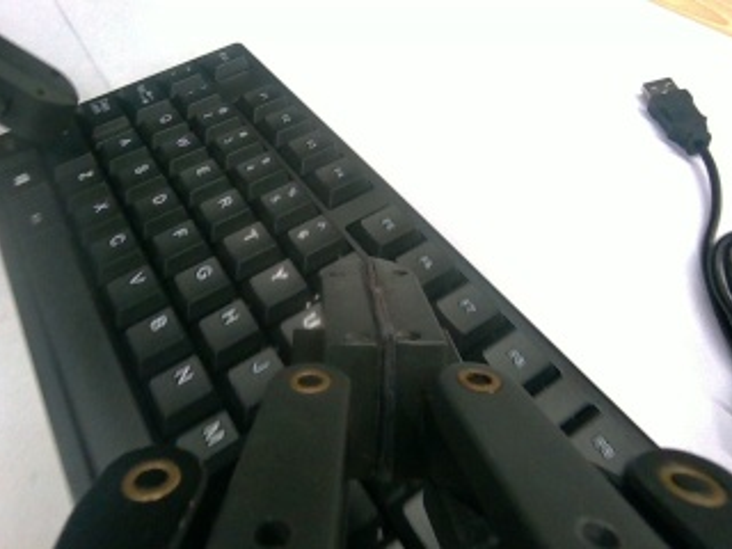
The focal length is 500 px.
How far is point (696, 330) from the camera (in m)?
0.160
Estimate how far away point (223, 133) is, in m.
0.195
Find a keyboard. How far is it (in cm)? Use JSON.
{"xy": [179, 216], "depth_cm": 16.9}
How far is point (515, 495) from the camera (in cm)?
5.1
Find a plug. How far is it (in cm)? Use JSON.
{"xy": [671, 108], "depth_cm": 21.6}
